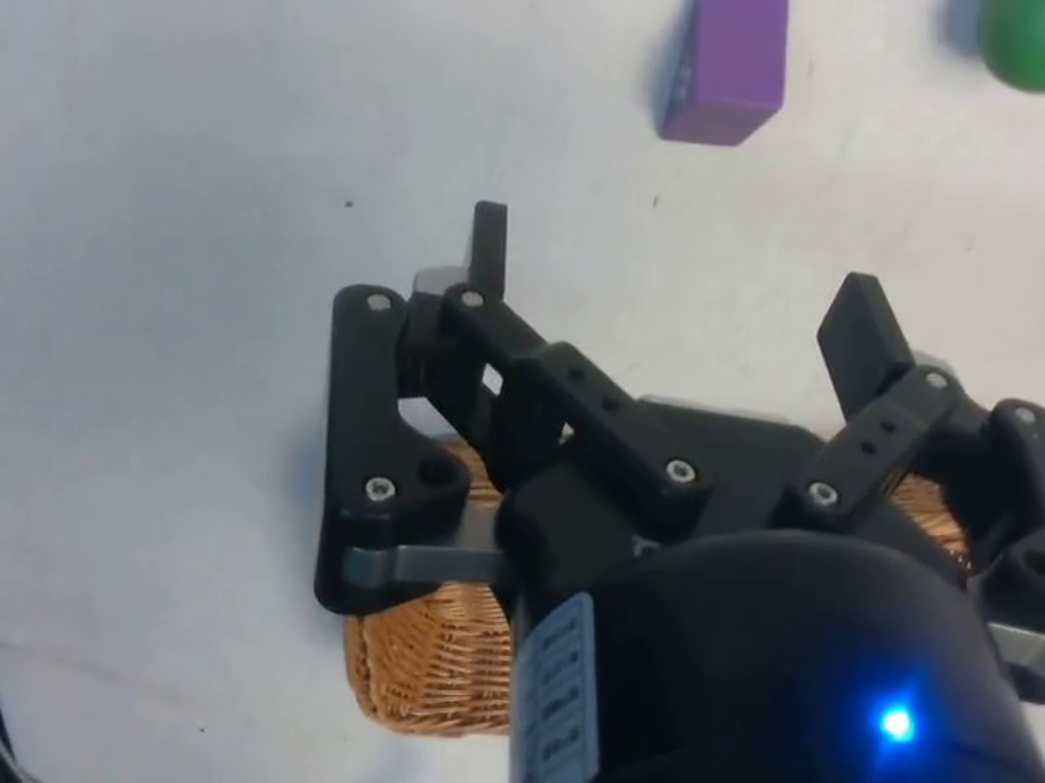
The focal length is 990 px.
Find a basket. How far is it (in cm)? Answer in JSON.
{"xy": [430, 659], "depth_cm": 52.4}
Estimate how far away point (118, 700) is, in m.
0.601
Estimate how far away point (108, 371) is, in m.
0.422
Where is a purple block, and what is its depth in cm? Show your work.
Pixel: (727, 90)
Edge pixels: (677, 69), (783, 74)
Size in pixels = sqrt((783 - 677)^2 + (74 - 69)^2) = 106 px
True size ≈ 3.5 cm
Depth = focal length * true size / size in pixels = 990 * 3.5 / 106 = 32.7 cm
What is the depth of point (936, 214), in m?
0.373
